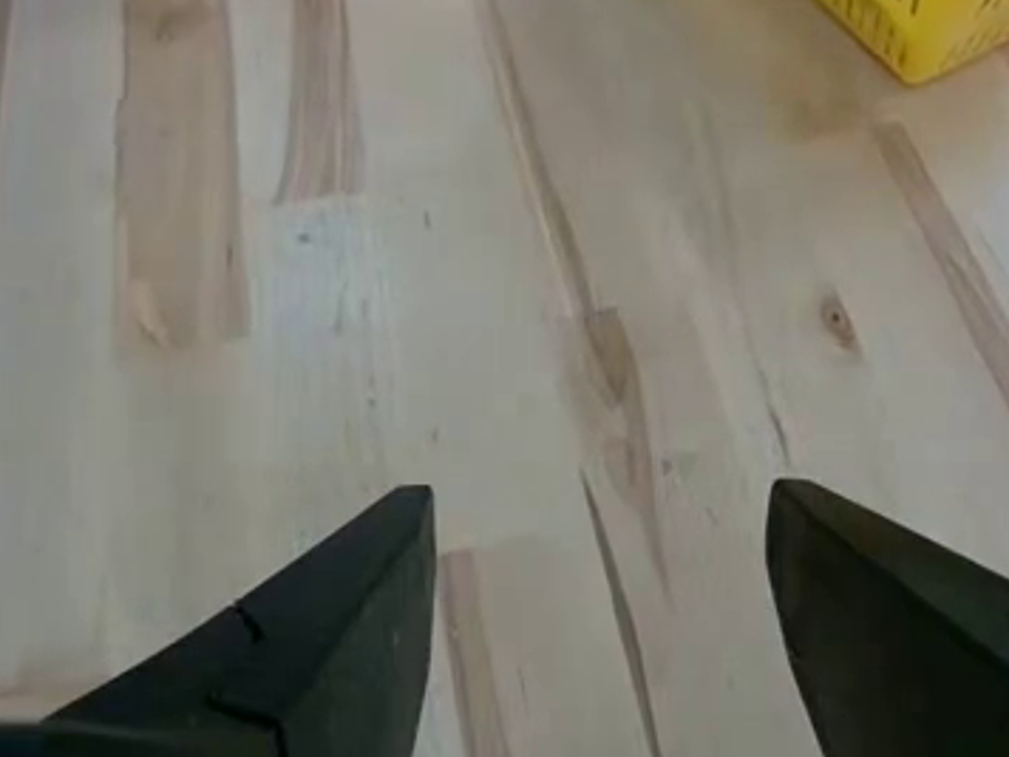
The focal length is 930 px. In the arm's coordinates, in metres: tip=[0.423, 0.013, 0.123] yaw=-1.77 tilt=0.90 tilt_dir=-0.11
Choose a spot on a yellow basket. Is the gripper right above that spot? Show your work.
Yellow basket: pixel (931, 12)
Going straight down, the gripper lands at: (642, 727)
Error right in the picture ≈ 0.102 m
Error up in the picture ≈ 0.205 m
Picture right, in the arm's axes = (cos(yaw), sin(yaw)) = (cos(-1.77), sin(-1.77)) = (-0.198, -0.980)
Picture up, in the arm's axes = (-sin(yaw), cos(yaw)) = (0.980, -0.198)
Move = error right × picture right + error up × picture up = 0.102 × (-0.198, -0.980) + 0.205 × (0.980, -0.198) = (0.181, -0.141) m
Target = tip + move = (0.423, 0.013) + (0.181, -0.141) = (0.604, -0.128) m
Distance to move = √(0.181² + (-0.141)²) = 0.229 m
Lined up (within 0.02 m)? 0.229 ≥ 0.02, so no
